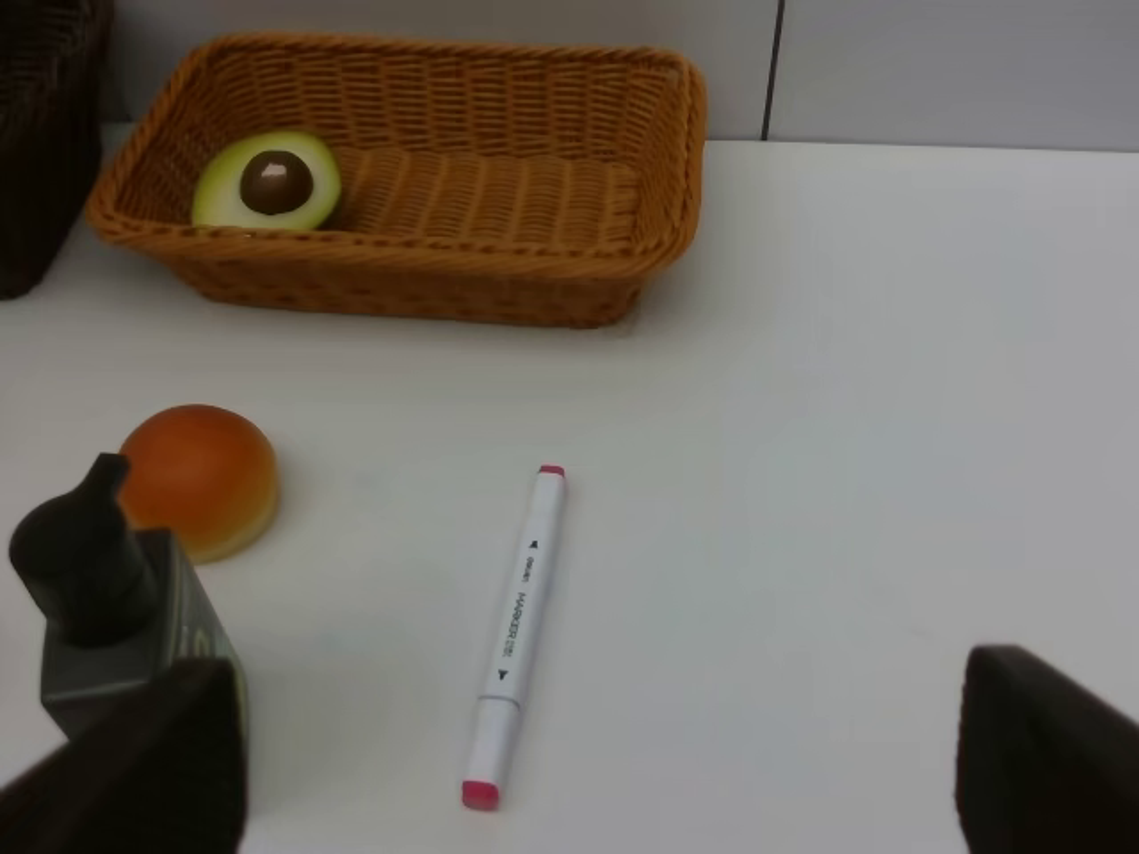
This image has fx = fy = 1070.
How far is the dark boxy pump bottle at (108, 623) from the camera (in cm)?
32.2
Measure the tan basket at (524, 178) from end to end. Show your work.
Physical span ≈ 29.4 cm
Opposite edges: (111, 167), (697, 191)
Apparent span = sqrt((697 - 111)^2 + (191 - 167)^2) = 586 px
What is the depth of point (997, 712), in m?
0.102
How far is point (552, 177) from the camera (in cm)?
64.3
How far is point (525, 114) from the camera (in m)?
0.638
